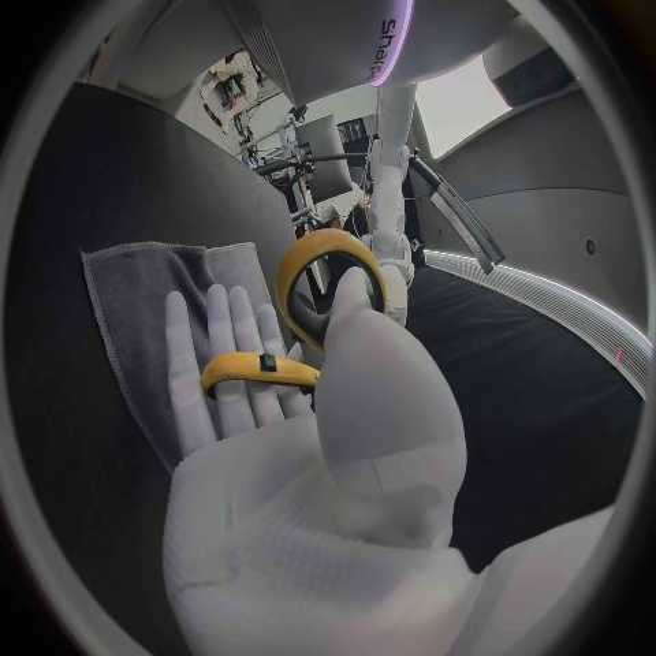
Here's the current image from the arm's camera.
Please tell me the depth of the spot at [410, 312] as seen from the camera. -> 1.586 meters.
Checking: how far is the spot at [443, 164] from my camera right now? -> 1.400 meters.
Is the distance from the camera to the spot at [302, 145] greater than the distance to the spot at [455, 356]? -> Yes.
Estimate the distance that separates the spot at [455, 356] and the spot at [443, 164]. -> 1.607 meters.
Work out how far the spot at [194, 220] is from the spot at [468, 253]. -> 2.151 meters.
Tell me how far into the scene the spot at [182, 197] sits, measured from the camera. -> 0.172 meters.
